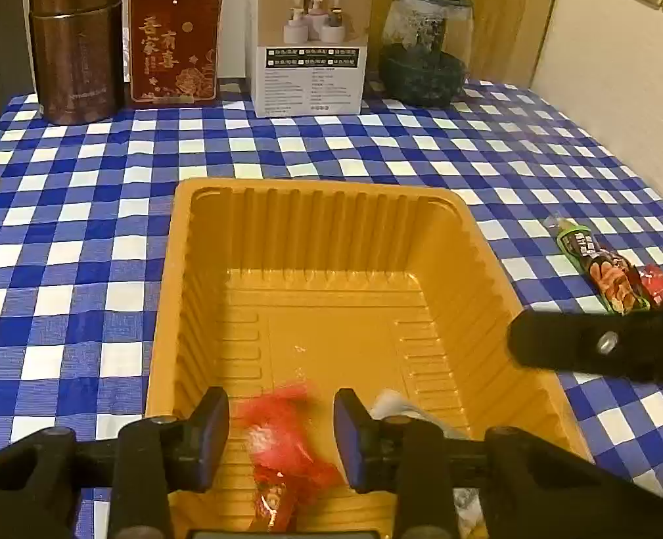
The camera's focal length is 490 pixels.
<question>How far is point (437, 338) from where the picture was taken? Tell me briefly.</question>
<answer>Point (437, 338) sits about 34.3 centimeters away.</answer>
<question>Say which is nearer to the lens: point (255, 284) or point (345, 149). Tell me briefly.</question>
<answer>The closer one is point (255, 284).</answer>
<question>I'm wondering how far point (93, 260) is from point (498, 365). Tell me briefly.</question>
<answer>I'd say 30.0 centimeters.</answer>
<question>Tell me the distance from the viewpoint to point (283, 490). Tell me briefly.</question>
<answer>About 22.3 centimeters.</answer>
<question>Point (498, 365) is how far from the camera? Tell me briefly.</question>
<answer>Approximately 28.1 centimeters.</answer>
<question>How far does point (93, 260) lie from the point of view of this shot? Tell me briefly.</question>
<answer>The camera is 34.8 centimeters from point (93, 260).</answer>
